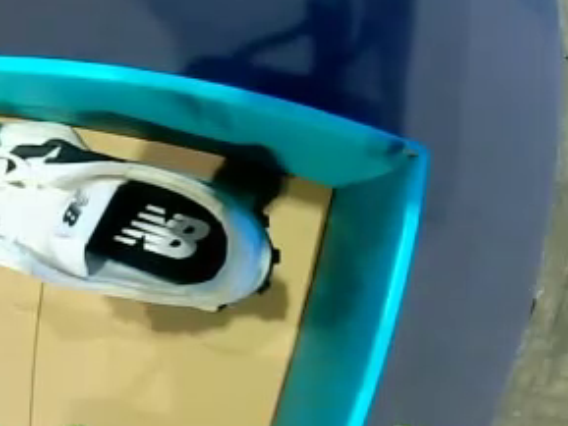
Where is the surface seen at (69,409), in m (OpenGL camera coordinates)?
(-0.180, -0.162, -0.287)

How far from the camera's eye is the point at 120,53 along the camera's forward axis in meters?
0.30

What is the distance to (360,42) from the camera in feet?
1.11

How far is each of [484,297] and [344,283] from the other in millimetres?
185

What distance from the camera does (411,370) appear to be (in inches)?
13.44

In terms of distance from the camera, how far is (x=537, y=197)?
0.37 m

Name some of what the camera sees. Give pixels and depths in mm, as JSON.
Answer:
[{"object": "teal cardboard shoebox", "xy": [352, 328], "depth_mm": 221}]

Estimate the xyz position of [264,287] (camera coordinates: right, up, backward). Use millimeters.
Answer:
(-15, -57, -317)

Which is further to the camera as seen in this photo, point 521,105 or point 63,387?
point 521,105

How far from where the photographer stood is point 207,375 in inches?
12.15

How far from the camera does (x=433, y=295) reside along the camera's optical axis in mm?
345

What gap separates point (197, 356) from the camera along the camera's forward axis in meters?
0.31

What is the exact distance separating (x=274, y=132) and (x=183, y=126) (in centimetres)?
5.9

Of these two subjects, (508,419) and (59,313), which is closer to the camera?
(59,313)

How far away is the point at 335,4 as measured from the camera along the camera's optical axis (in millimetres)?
336

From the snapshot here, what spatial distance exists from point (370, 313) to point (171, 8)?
284 mm

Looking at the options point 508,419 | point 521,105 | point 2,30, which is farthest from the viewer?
point 508,419

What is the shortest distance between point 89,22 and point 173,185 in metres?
0.20
